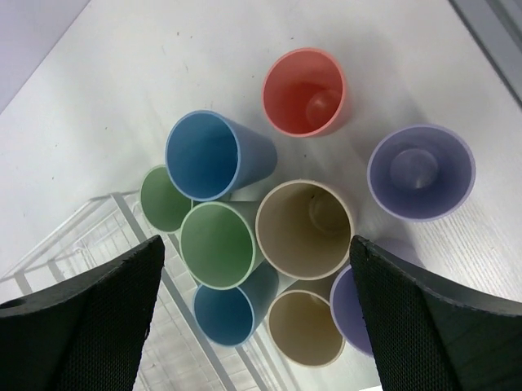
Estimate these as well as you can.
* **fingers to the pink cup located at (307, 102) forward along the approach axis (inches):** 9.9
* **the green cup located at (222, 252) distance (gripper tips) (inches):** 8.9
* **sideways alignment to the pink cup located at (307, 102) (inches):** right by 2.4
